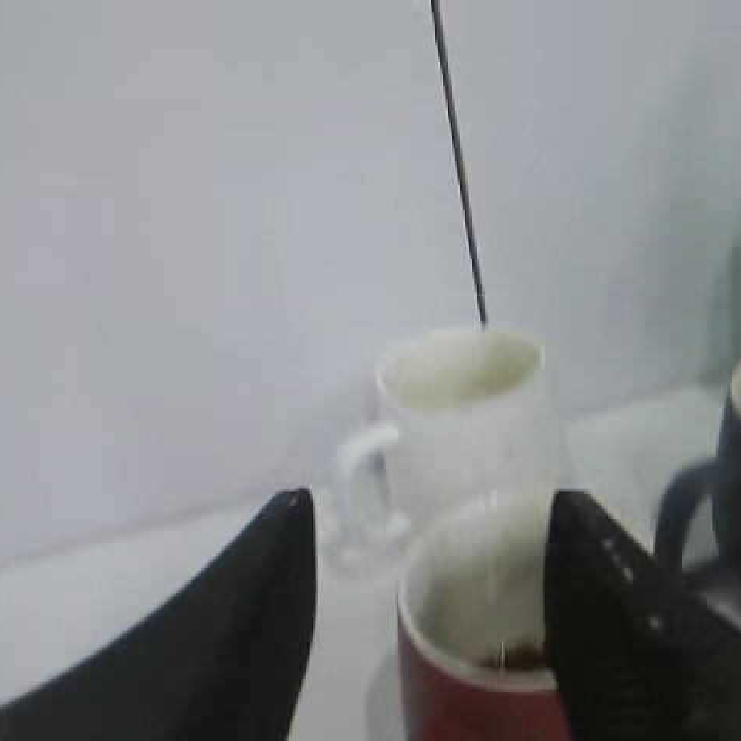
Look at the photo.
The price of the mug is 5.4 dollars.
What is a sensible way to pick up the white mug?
Grip it gently by its handle or around its sides, keeping it upright.

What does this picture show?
A gripper's dark fingers reach toward a red mug with a pale inside, with a white mug behind it and a dark mug at the right edge, all on a white surface.

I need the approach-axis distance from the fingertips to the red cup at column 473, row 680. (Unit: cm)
roughly 5.3 cm

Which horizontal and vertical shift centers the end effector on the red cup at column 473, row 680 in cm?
right: 1.3 cm, down: 7.5 cm

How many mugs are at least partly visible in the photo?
Three mugs

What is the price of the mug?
5.4 dollars

